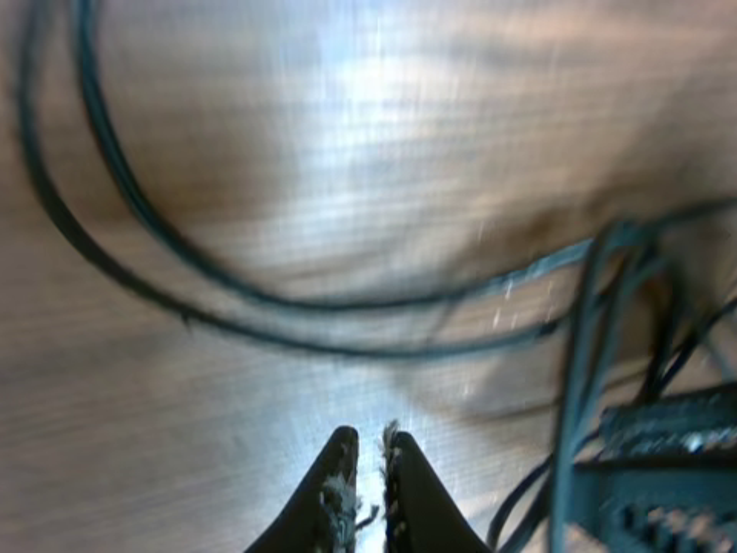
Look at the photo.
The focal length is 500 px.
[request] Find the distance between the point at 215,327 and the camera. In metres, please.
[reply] 0.15
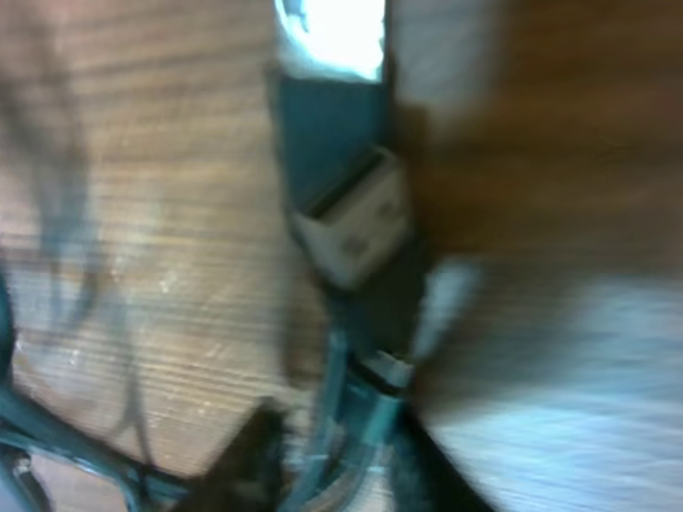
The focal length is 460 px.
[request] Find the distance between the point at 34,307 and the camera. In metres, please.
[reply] 0.12
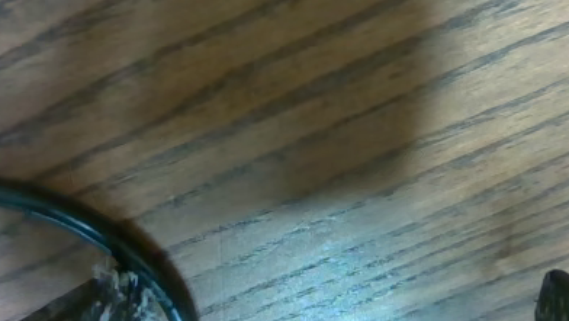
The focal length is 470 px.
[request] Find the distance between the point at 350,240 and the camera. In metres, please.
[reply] 0.10
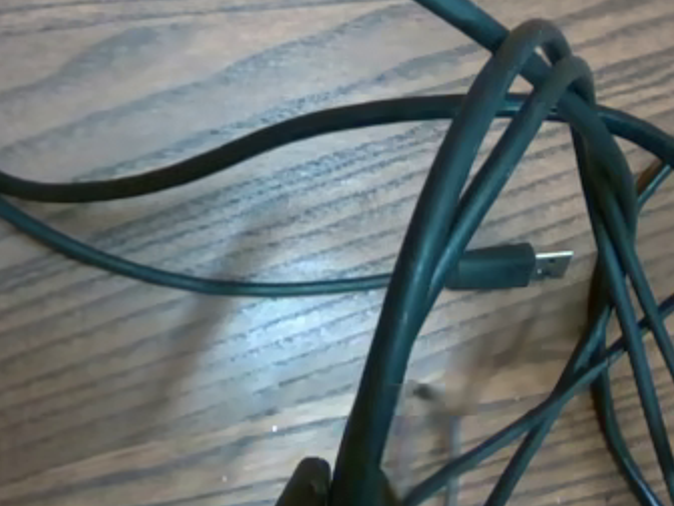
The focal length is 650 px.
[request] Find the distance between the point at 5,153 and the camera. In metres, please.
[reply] 0.18
